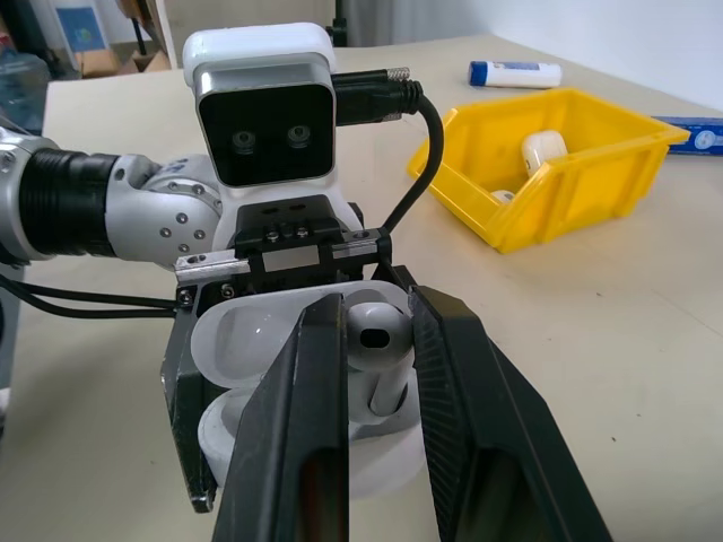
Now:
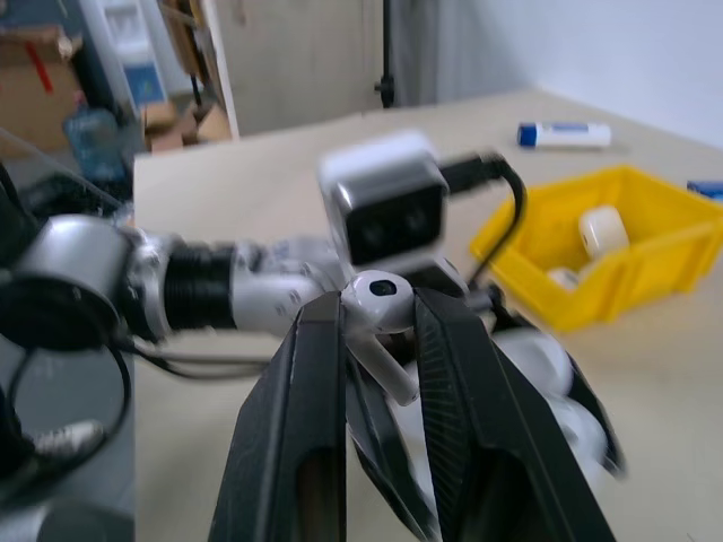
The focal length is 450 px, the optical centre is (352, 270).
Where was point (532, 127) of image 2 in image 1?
[483, 64]
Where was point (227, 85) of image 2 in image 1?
[164, 18]
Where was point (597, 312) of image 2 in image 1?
[535, 230]
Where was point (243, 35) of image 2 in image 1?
out of view
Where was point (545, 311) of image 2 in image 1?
[481, 230]
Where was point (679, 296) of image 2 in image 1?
[618, 219]
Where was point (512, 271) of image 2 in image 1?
[449, 190]
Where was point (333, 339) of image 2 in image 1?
on the gripper
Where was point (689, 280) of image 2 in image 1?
[629, 201]
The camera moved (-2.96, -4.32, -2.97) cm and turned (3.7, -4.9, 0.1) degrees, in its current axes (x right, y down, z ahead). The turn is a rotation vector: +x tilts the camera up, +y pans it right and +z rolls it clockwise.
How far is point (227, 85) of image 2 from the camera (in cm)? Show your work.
Same point in image 1: (164, 18)
Lens distortion: small
Without the rotation = (164, 18) rotated by (-3.7, 4.9, -0.1) degrees = (213, 62)
Shift in y = 62 - 85 = -23 px
Pixels from centre = 62 - 270 = -208 px
Depth = (focal length * move down - pixels from centre * move ahead) / shift = (450 * (-4.32) - (-208) * (-2.97)) / (-23) = (-1944 - 617.76) / (-23) = -2561.76 / (-23) = 111.4 cm
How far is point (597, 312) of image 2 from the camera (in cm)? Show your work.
Same point in image 1: (535, 230)
Lens distortion: small
Without the rotation = (535, 230) rotated by (-3.7, 4.9, -0.1) degrees = (581, 258)
Shift in y = 258 - 312 = -54 px
Pixels from centre = 258 - 270 = -12 px
Depth = (focal length * move down - pixels from centre * move ahead) / shift = (450 * (-4.32) - (-12) * (-2.97)) / (-54) = (-1944 - 35.64) / (-54) = -1979.64 / (-54) = 36.7 cm
